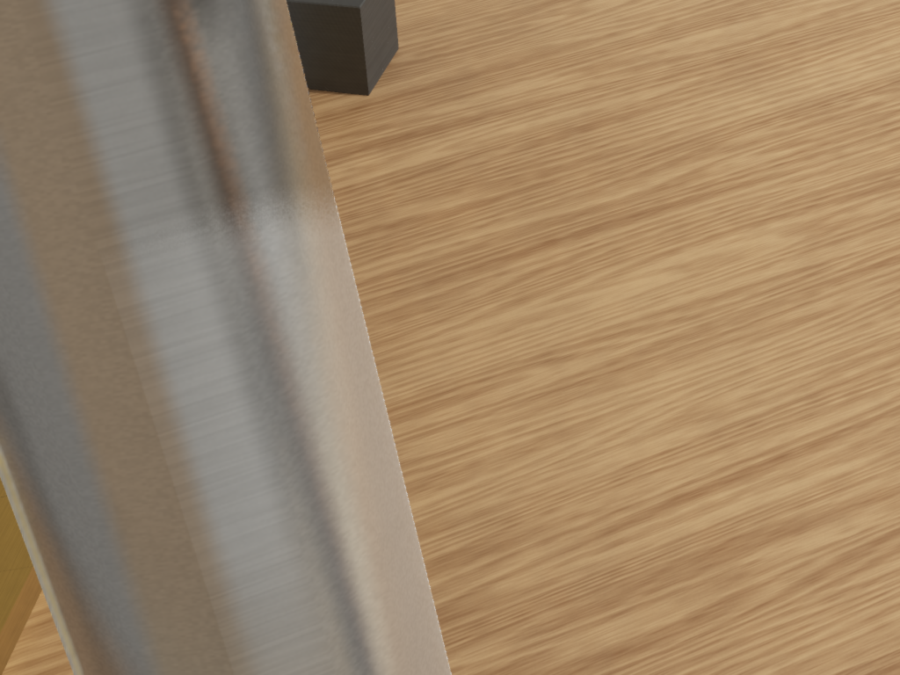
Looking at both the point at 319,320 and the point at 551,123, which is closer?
the point at 319,320

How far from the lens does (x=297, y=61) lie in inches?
7.85

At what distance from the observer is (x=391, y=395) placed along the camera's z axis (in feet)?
1.948

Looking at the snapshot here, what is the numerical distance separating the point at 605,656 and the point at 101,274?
1.125 ft

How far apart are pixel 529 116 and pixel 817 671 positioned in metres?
0.393

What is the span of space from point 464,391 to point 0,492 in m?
0.202

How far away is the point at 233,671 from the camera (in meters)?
0.206

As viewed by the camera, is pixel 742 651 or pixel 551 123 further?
pixel 551 123

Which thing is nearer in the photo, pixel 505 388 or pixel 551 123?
pixel 505 388

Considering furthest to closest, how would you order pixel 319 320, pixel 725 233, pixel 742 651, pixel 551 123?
pixel 551 123 > pixel 725 233 > pixel 742 651 > pixel 319 320

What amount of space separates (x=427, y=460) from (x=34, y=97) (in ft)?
1.316

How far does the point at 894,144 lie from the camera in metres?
0.726

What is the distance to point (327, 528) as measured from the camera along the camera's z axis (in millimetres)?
207

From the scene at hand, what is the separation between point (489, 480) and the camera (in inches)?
21.73

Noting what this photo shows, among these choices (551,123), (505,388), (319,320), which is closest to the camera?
(319,320)

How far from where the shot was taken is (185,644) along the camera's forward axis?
0.672 feet

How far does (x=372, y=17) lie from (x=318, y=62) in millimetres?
42

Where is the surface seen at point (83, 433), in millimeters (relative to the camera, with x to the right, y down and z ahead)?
(-53, 14, 192)

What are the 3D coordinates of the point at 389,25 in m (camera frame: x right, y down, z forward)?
(-0.037, -0.192, 0.810)

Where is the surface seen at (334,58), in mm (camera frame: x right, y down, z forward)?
(-68, -165, 782)

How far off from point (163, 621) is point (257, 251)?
2.36 inches

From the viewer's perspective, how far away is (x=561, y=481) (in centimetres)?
55.0

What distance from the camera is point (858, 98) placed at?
763 millimetres
